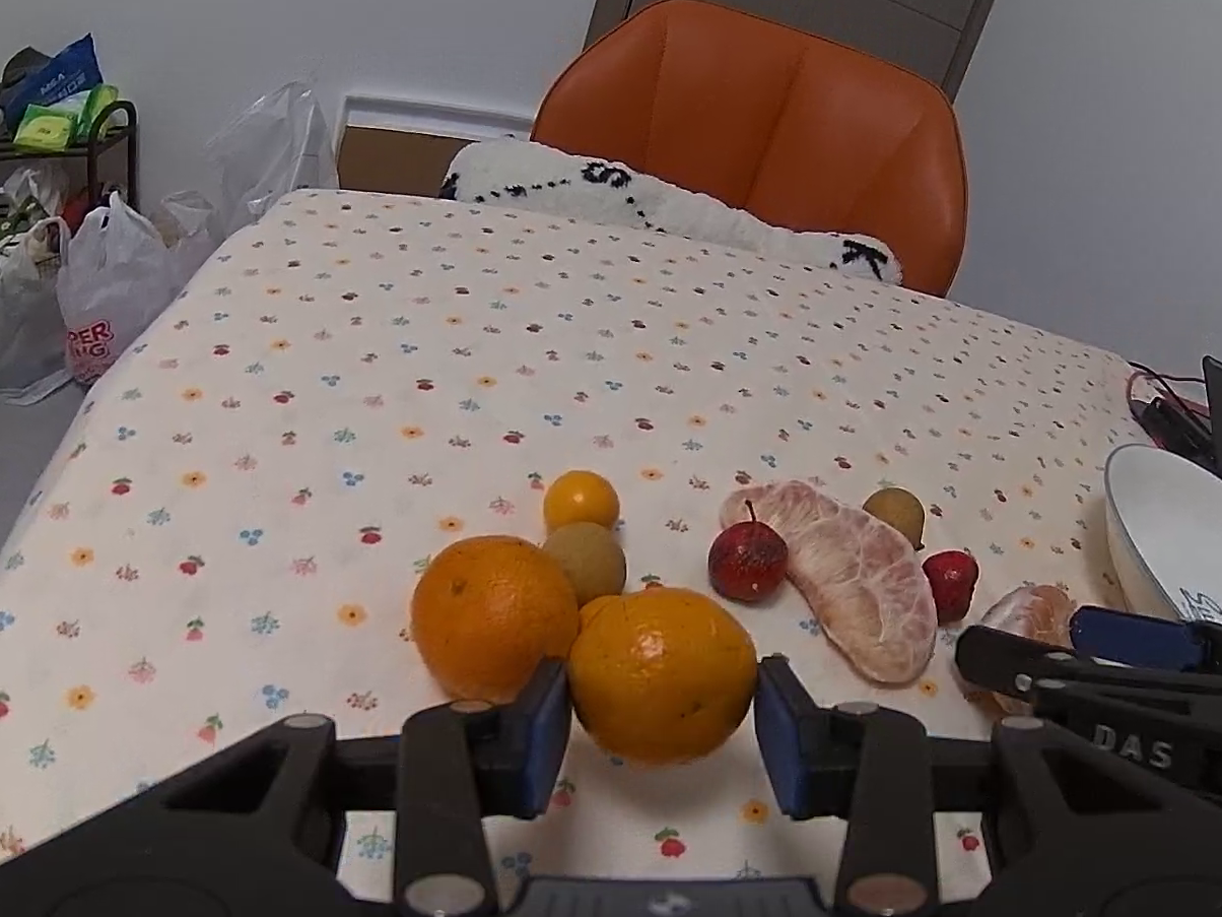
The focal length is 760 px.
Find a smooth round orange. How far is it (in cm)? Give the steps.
Position in the image: (492, 606)
Edges: (426, 665), (555, 563)
Size in the image = √((555 - 426)² + (665 - 563)²) = 164 px
Real size ≈ 3.9 cm
Distance from the camera = focal length × real size / size in the image = 760 × 3.9 / 164 = 18.1 cm
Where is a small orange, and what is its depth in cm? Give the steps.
Position in the image: (576, 497)
Edges: (543, 501), (618, 499)
Size in the image = √((618 - 543)² + (501 - 499)²) = 75 px
Real size ≈ 2.3 cm
Distance from the camera = focal length × real size / size in the image = 760 × 2.3 / 75 = 23.3 cm
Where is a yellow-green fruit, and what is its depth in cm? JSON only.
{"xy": [588, 551], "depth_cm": 20.8}
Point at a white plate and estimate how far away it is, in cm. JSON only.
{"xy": [1192, 546], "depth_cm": 34.6}
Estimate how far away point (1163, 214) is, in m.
1.027
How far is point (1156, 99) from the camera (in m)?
1.008
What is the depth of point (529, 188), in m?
0.688
